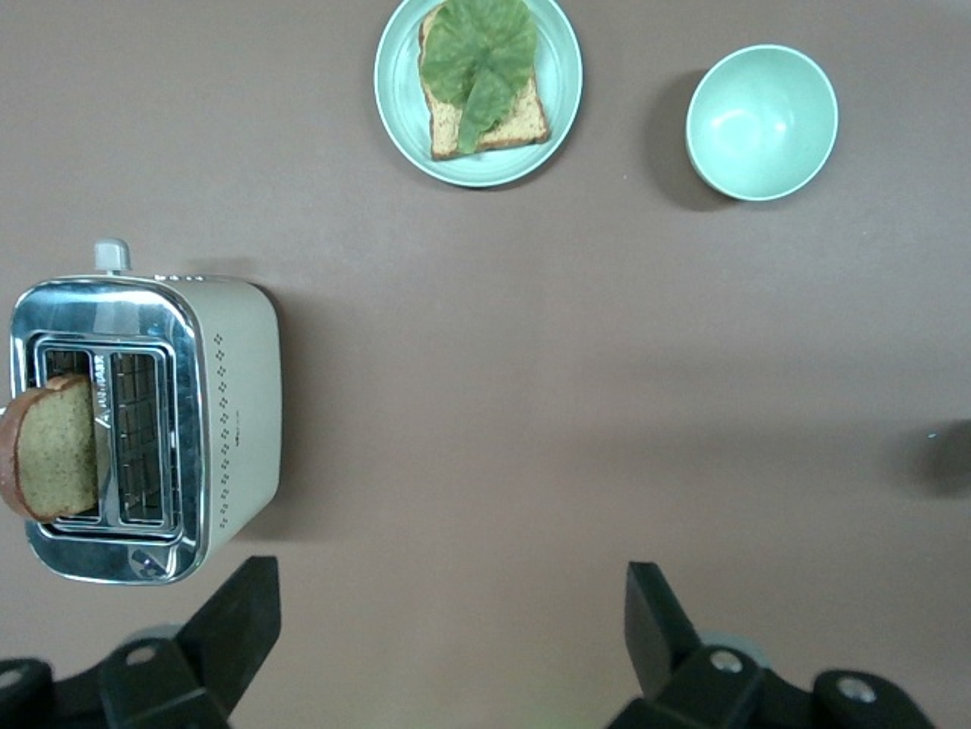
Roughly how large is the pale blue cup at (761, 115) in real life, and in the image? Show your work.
Physical size ≈ 13.4 cm
Endpoints: (761, 46), (761, 199)
Apparent size = 199 − 46 = 153 px
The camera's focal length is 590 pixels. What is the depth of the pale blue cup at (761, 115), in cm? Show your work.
Distance = focal length × physical size / apparent size = 590 × 13.4 / 153 = 51.7 cm
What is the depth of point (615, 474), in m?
0.63
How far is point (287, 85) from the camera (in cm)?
58.5
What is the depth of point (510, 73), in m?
0.55
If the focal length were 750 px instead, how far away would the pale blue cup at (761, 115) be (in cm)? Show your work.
Distance = focal length × physical size / apparent size = 750 × 13.4 / 153 = 65.7 cm
